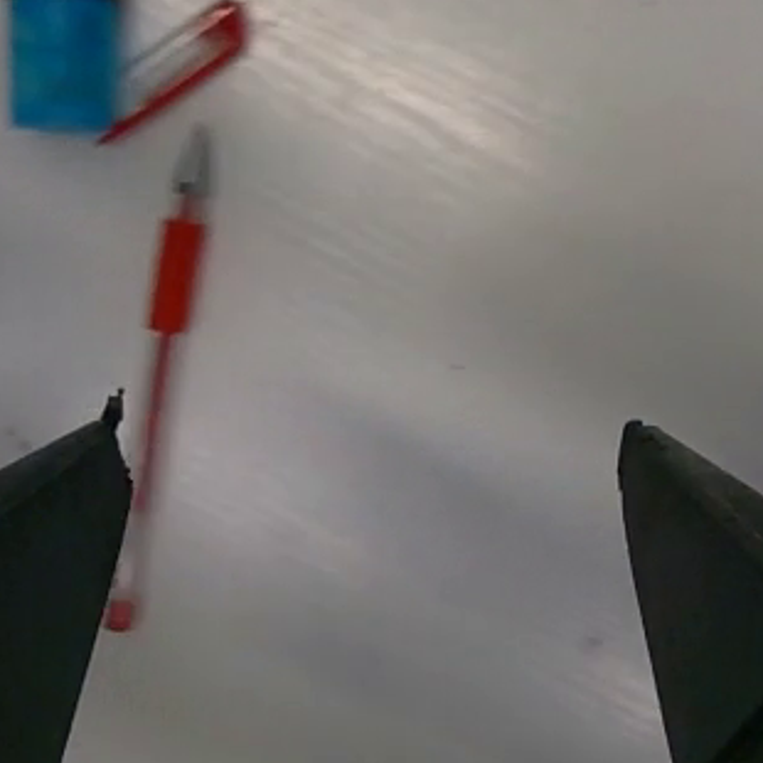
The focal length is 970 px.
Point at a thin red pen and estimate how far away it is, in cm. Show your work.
Location: (180, 247)
Endpoints: (114, 631), (202, 129)
Span in the image = sqrt((202 - 114)**2 + (631 - 129)**2) = 510 px
Actual span ~ 13.7 cm
Depth = focal length * actual span / span in the image = 970 * 13.7 / 510 = 26.1 cm
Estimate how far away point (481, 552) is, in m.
0.252
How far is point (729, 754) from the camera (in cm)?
9.8
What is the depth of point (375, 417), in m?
0.251
